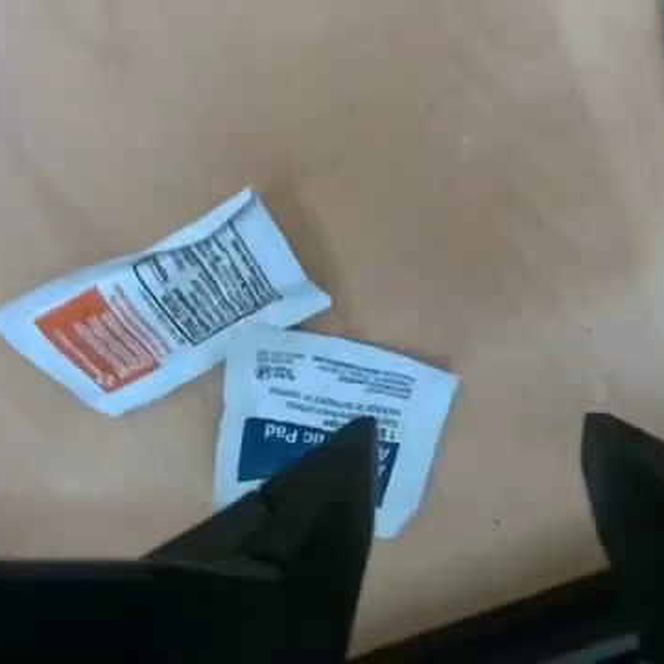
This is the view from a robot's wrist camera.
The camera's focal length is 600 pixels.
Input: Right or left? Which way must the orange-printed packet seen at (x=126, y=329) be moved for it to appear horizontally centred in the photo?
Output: right
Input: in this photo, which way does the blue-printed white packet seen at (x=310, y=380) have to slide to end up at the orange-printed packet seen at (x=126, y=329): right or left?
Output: left
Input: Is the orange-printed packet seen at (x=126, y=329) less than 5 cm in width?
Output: Yes.
